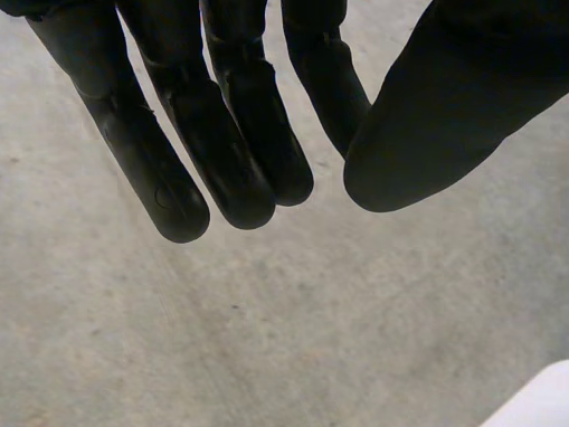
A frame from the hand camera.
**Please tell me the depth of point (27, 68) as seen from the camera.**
About 76.2 cm.

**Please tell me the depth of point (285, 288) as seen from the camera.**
About 78.3 cm.

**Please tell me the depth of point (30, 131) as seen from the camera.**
About 73.0 cm.

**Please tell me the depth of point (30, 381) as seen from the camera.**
About 62.0 cm.

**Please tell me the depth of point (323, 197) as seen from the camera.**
About 86.9 cm.

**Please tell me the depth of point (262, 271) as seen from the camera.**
About 78.0 cm.

